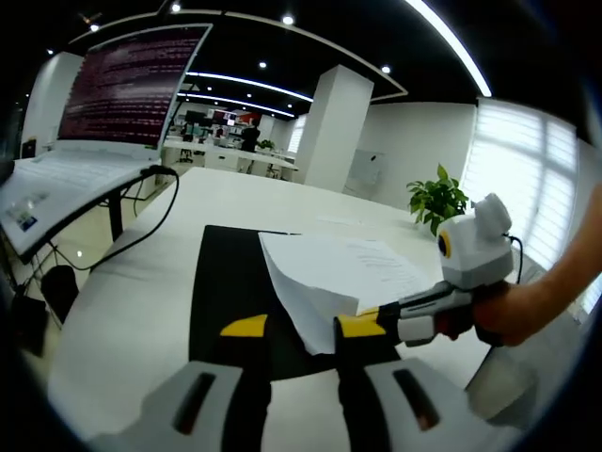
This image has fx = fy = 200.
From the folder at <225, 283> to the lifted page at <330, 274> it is 17.4 centimeters.
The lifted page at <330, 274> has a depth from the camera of 32.8 centimeters.
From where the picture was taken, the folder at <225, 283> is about 24.2 centimeters away.
